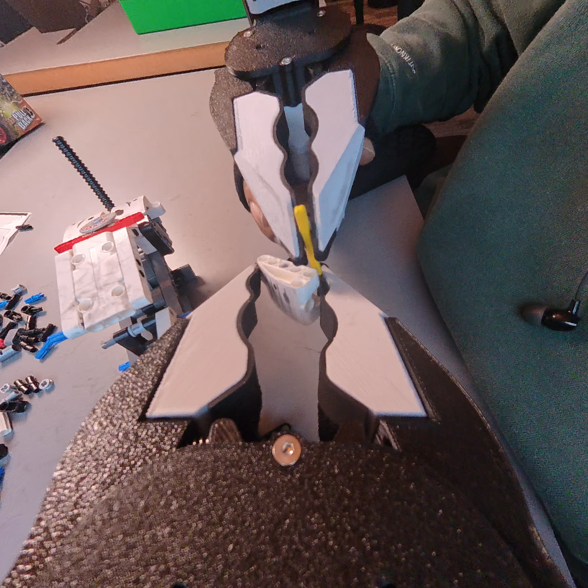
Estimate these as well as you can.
Question: How far is the surface at (532, 463) from where the picture was taken?
Answer: roughly 128 millimeters

Question: Tell me how far it is between the surface at (532, 463) and the model at (105, 273).
Answer: roughly 245 millimeters

Question: What's the depth to the model at (105, 273)?
Answer: roughly 131 millimeters

Question: 400 millimeters: is the surface at (510, 162) farther than that from the camera? (Y/N)
Answer: N

Question: Say the depth of the surface at (20, 186).
Answer: roughly 340 millimeters

Question: Pick the farther one: the surface at (226, 177) or the surface at (428, 418).
Answer: the surface at (226, 177)

Question: Is the surface at (460, 330) at less than 400 millimeters from the camera? (Y/N)
Answer: Y

Question: Tell me the distance from the viewpoint to the surface at (524, 151).
Answer: roughly 146 millimeters

